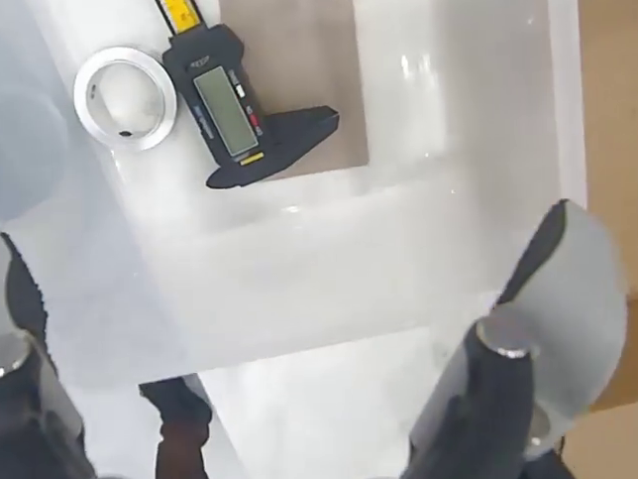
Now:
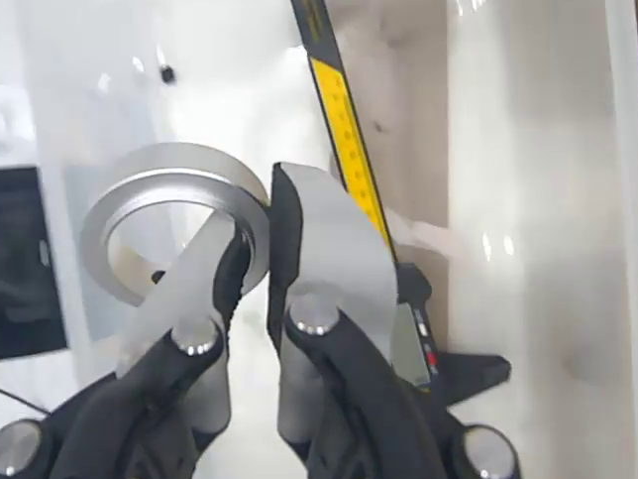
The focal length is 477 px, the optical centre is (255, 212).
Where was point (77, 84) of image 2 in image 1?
out of view
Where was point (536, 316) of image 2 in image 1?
[447, 41]
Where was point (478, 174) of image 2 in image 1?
out of view
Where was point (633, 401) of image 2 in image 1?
[551, 60]
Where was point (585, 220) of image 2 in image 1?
out of view
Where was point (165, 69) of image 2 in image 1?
out of view
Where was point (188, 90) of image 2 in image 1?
out of view
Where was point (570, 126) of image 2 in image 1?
out of view
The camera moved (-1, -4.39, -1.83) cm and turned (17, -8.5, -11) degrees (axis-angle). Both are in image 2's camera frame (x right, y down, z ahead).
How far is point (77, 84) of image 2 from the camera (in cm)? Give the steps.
Match in image 1: out of view, so can't triangulate
Depth by eye ≈ 19.1 cm
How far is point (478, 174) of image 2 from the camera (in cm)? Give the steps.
Match in image 1: out of view, so can't triangulate
Depth by eye ≈ 22.9 cm
